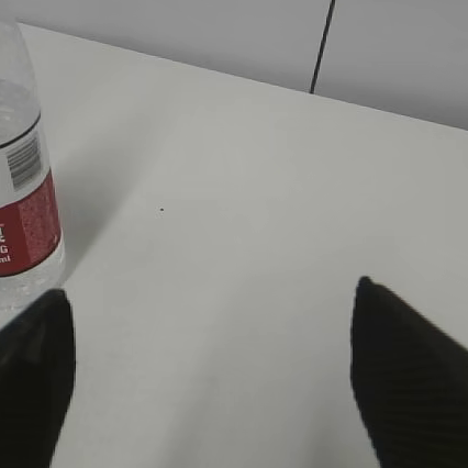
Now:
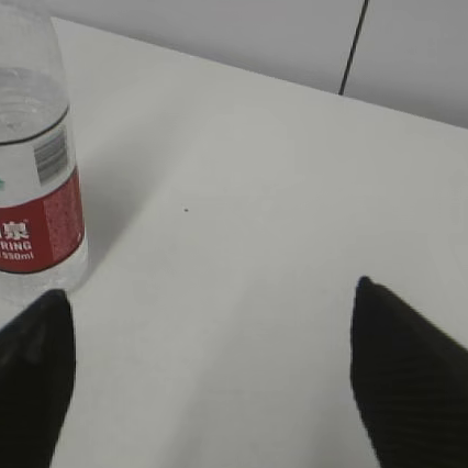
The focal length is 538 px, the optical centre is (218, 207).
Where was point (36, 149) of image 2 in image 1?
[10, 156]
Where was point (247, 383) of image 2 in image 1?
[223, 375]
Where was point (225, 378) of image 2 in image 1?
[202, 371]
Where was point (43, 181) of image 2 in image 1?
[17, 186]
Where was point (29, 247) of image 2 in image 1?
[5, 251]
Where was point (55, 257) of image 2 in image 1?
[32, 259]
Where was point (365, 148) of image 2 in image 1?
[334, 145]
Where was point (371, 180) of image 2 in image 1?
[340, 176]
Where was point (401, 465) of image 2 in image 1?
on the gripper
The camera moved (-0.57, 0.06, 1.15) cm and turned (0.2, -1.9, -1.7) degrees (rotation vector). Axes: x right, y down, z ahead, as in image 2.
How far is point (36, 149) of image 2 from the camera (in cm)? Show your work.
Same point in image 1: (10, 156)
Lens distortion: small
Corrected for the turn = (10, 156) rotated by (-0.2, 1.9, 1.7) degrees = (32, 153)
Shift in x = 32 − 36 = -4 px, too small to triangulate
Depth ≈ 25.2 cm
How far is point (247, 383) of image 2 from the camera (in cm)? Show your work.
Same point in image 1: (223, 375)
Lens distortion: small
Corrected for the turn = (223, 375) rotated by (-0.2, 1.9, 1.7) degrees = (236, 378)
Shift in x = 236 − 247 = -11 px
Pixels from centre = 236 − 218 = 18 px
Depth = (focal length × move right − pixels from centre × move ahead) ÷ shift = (538 × (-0.57) − 18 × 1.15) ÷ (-11) = (-306.66 − 20.7) ÷ (-11) = -327.36 ÷ (-11) = 29.8 cm
